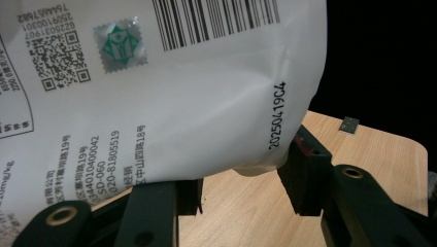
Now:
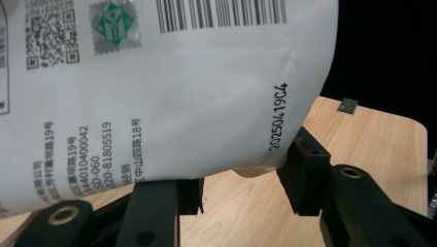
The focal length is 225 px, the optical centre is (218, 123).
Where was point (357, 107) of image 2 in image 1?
[358, 127]
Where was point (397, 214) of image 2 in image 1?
on the gripper
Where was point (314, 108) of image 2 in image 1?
[316, 127]
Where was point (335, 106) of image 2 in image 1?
[337, 125]
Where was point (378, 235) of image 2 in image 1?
on the gripper
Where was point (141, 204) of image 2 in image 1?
on the gripper
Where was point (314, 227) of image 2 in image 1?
out of view
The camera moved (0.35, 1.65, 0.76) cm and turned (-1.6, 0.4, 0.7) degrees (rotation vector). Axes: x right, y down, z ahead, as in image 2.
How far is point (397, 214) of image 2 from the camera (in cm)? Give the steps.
Match in image 1: it moves with the camera, so can't triangulate
Estimated depth ≈ 5.2 cm
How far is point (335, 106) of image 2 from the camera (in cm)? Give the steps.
Match in image 1: (337, 125)
Lens distortion: small
With the camera's turn undone = (337, 125) rotated by (1.6, -0.4, -0.7) degrees = (335, 117)
Shift in y = 117 − 106 = 11 px
Pixels from centre = 117 − 123 = -6 px
Depth = (focal length × move down − pixels from centre × move ahead) ÷ shift = (225 × 1.65 − (-6) × 0.76) ÷ 11 = (371.25 − (-4.56)) ÷ 11 = 375.81 ÷ 11 = 34.2 cm
